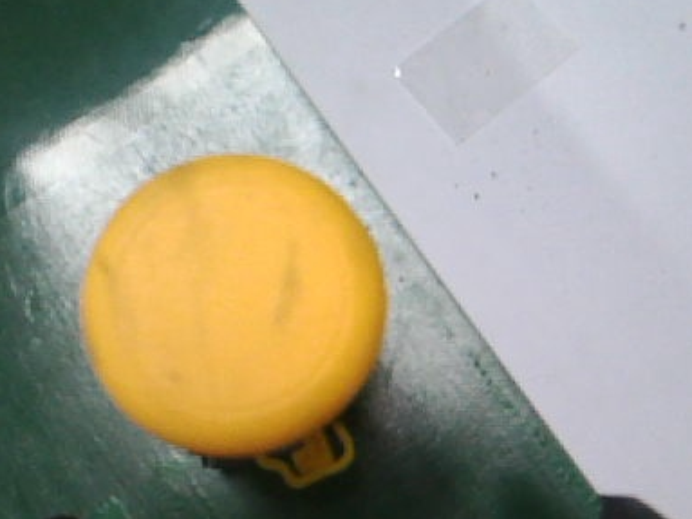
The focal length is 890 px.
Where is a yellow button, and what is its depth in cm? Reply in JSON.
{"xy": [237, 299], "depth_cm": 11.0}
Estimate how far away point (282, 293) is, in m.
0.110
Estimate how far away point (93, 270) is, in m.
0.114
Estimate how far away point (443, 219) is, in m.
0.260
